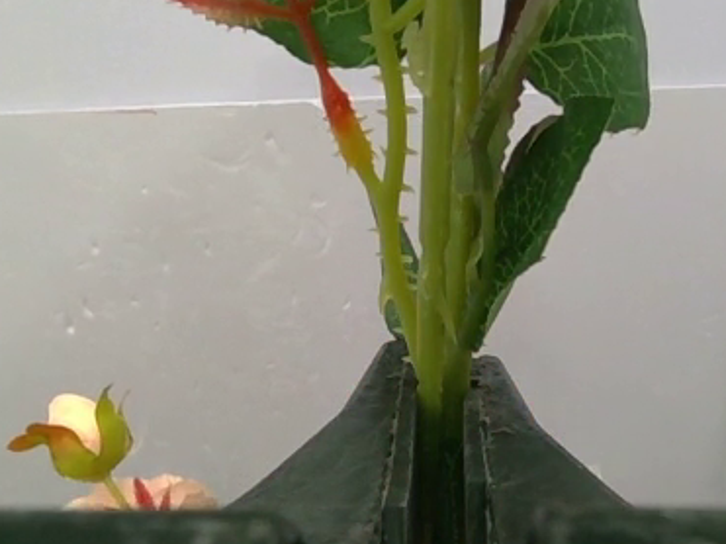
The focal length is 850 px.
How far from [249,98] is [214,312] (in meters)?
0.123

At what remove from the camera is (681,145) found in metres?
0.495

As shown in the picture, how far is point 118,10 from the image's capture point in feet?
1.525

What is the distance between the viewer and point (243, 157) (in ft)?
1.566

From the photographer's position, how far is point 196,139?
0.475m

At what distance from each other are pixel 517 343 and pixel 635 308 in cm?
7.8

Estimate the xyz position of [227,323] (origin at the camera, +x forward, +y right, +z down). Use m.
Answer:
(0.500, -0.076, 0.030)

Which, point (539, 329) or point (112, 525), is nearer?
point (112, 525)

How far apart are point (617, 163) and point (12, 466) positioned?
40.0 centimetres

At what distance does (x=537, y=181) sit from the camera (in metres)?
0.110

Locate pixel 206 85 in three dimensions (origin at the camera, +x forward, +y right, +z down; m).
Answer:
(0.473, -0.083, -0.101)

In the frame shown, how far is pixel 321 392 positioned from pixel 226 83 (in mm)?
185

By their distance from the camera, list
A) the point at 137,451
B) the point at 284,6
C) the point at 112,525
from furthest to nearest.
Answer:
the point at 137,451 → the point at 284,6 → the point at 112,525

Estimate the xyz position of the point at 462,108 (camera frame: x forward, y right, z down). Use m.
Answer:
(0.101, 0.012, -0.020)

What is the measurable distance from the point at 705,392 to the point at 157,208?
0.359 meters

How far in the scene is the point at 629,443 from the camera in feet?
1.774

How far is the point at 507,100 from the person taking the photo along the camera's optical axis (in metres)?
0.106

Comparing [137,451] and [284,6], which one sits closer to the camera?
[284,6]

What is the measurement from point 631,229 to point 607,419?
12.6 cm

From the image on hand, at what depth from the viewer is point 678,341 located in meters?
0.524

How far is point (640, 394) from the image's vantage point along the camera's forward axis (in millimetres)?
532

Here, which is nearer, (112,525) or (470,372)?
(112,525)

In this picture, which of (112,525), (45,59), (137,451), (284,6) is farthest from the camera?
(137,451)
